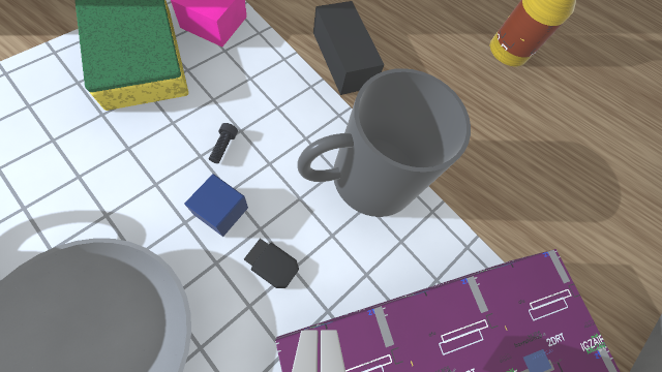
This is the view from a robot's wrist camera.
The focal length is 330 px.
**Question:** Does the block at pixel x=345, y=45 appear on the right-hand side relative to the gripper? (yes/no)
**Answer:** yes

**Question:** Identify whether the plug at pixel x=272, y=264 is left or right of the gripper in the image.
**Answer:** left

**Question:** Where is the bolt at pixel x=222, y=142 relative to my fingertips, in my own frame in inches? Number only. Use signs: + is right and up and forward.
**Answer:** [-3.3, 4.0, 6.1]

**Question:** How far past the fingertips, in the pointing direction, is the block at pixel x=345, y=45 in inches? Number only.
**Answer:** 7.5

**Question:** how far in front of the tool tip is the sponge at pixel x=129, y=52, along the approach
Give it in inches. Number only.
**Answer:** 6.3

**Question:** Could you tell me the side and height adjustment to line the gripper up with the cube at pixel x=217, y=205 in inches? Number only. Use signs: + is right and up.
**Answer:** [-3.0, 2.0]

